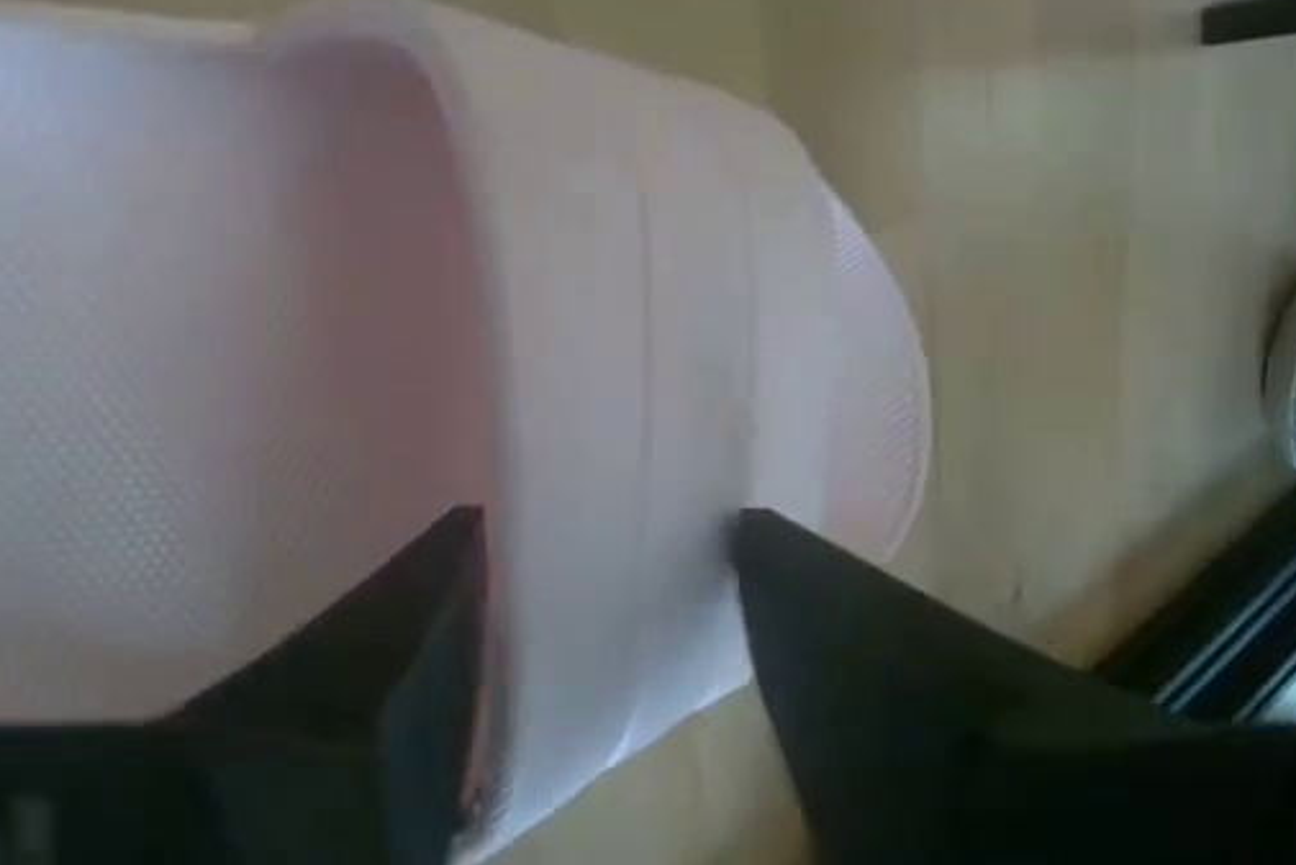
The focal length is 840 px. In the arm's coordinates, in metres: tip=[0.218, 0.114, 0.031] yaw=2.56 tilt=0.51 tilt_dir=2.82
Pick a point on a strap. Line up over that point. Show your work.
Strap: at (606, 460)
Spot straight below the gripper: (630, 552)
Error right in the picture ≈ -0.010 m
Error up in the picture ≈ 0.016 m
Picture right, in the arm's axes = (cos(yaw), sin(yaw)) = (cos(2.56), sin(2.56)) = (-0.836, 0.549)
Picture up, in the arm's axes = (-sin(yaw), cos(yaw)) = (-0.549, -0.836)
Move = error right × picture right + error up × picture up = -0.010 × (-0.836, 0.549) + 0.016 × (-0.549, -0.836) = (0.000, -0.019) m
Goal = tip + move = (0.218, 0.114) + (0.000, -0.019) = (0.218, 0.095) m
Length of the move = √(0.000² + (-0.019)²) = 0.019 m
Lined up already (within 0.02 m)? 0.019 < 0.02, so yes
